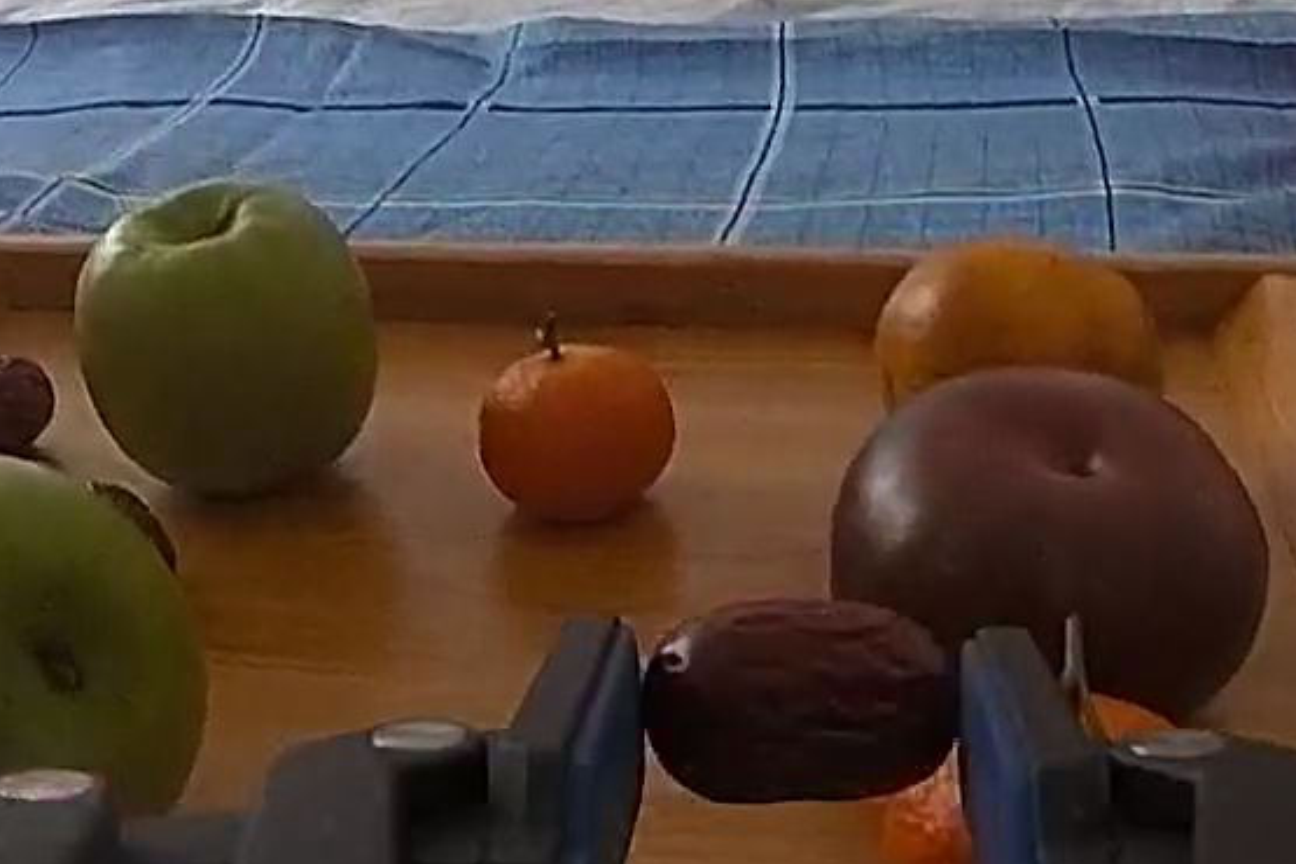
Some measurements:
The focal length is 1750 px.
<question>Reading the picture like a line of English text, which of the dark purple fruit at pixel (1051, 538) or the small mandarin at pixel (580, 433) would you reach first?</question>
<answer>the small mandarin</answer>
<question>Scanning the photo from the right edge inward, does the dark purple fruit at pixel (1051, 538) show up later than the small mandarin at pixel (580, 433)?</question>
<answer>no</answer>
